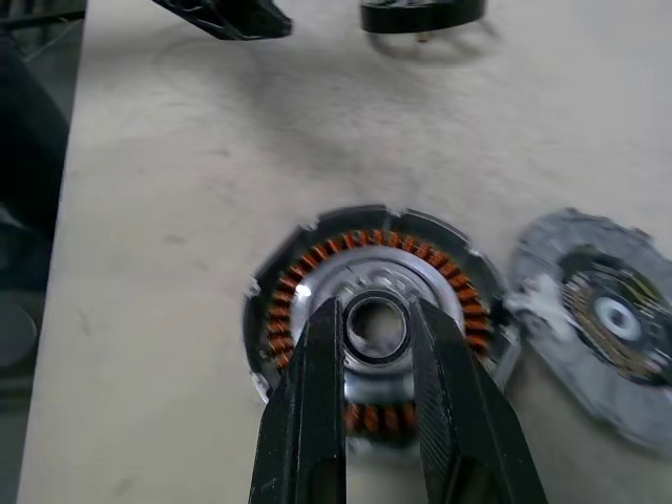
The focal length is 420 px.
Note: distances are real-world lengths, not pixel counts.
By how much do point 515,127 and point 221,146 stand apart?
15.8 cm

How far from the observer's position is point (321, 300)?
0.146m

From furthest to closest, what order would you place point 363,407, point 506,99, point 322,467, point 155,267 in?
point 506,99 → point 155,267 → point 363,407 → point 322,467

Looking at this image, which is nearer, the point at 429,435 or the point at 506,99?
the point at 429,435

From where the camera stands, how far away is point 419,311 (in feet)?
0.300

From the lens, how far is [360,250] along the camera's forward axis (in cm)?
15.7

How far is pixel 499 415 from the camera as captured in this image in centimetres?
6.6

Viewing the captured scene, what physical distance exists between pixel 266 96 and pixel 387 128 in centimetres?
7.6

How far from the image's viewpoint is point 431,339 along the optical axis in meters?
0.081

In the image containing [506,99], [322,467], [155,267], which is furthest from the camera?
[506,99]

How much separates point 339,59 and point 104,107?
146 millimetres

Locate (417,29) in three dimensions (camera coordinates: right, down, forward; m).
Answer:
(0.053, -0.132, 0.246)

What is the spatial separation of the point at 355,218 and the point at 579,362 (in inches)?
3.63

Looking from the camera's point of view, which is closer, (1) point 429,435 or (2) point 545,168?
(1) point 429,435

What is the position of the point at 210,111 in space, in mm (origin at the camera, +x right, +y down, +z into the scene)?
(-68, -80, 236)

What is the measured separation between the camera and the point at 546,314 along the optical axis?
136 millimetres

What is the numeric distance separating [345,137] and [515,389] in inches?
5.75

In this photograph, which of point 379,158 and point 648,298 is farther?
point 379,158

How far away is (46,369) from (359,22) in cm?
27.9

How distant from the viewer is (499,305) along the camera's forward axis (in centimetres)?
14.1

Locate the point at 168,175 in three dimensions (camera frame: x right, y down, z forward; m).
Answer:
(-0.081, -0.038, 0.208)

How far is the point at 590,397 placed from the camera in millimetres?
123

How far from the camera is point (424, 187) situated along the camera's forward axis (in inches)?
7.80
